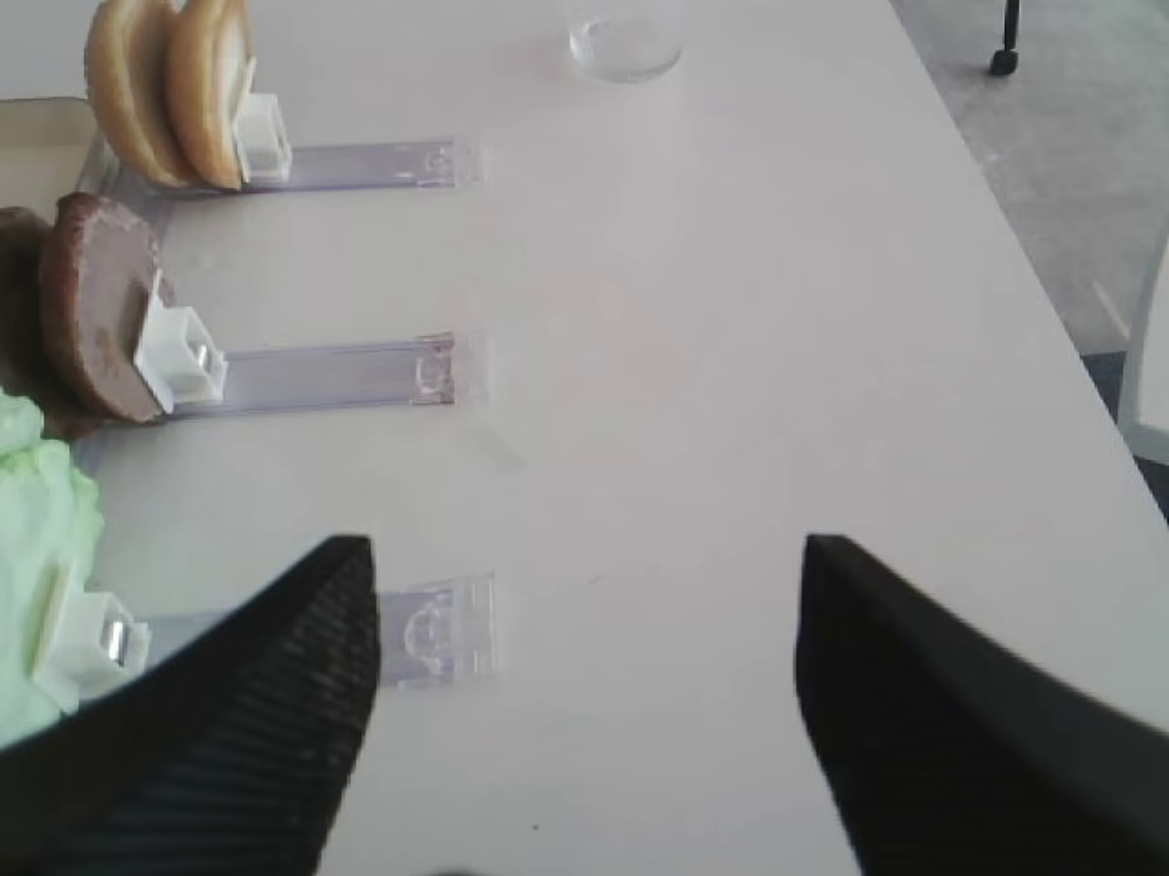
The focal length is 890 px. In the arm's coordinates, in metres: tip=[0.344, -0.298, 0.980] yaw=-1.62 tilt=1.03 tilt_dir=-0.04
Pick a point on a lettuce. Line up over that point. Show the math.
Lettuce: pixel (37, 530)
Where the gripper would land: (588, 859)
Offset right in the picture ≈ -0.156 m
Offset up in the picture ≈ 0.072 m
Picture right, in the arm's axes = (cos(yaw), sin(yaw)) = (cos(-1.62), sin(-1.62)) = (-0.049, -0.999)
Picture up, in the arm's axes = (-sin(yaw), cos(yaw)) = (0.999, -0.049)
Move = offset right · picture right + offset up · picture up = -0.156 · (-0.049, -0.999) + 0.072 · (0.999, -0.049) = (0.080, 0.152) m
Target = tip + move = (0.344, -0.298) + (0.080, 0.152) = (0.424, -0.146) m
Length of the move = √(0.080² + 0.152²) = 0.172 m
Already lined up (within 0.02 m)? 0.172 ≥ 0.02, so no
